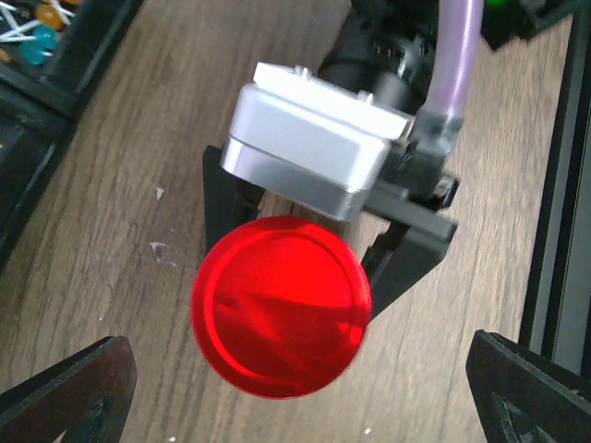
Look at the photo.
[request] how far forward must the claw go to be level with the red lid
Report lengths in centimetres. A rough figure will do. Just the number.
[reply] 3
